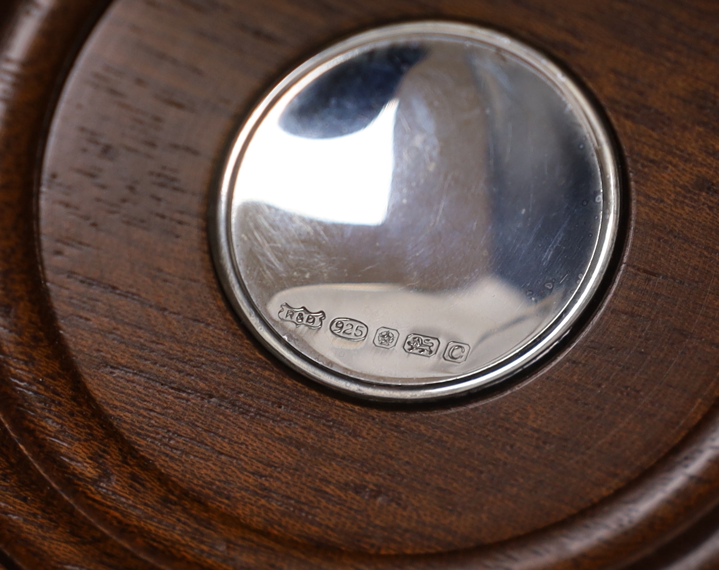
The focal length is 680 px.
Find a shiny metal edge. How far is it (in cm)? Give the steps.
Position in the image: (510, 359)
Edge pixels: (223, 285), (617, 155)
Apparent size = √((617 − 223)² + (285 − 155)²) = 415 px
Physical size ≈ 2.7 cm
Distance = focal length × physical size / apparent size = 680 × 2.7 / 415 = 4.4 cm
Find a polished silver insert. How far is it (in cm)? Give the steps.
Position in the image: (419, 211)
Edge pixels: (226, 289), (605, 133)
Apparent size = √((605 − 226)² + (289 − 133)²) = 410 px
Physical size ≈ 2.6 cm
Distance = focal length × physical size / apparent size = 680 × 2.6 / 410 = 4.3 cm
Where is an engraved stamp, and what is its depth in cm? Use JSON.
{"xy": [301, 316], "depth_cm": 4.4}
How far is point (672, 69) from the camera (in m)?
0.043
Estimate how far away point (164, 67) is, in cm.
4.3
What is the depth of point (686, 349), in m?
0.043
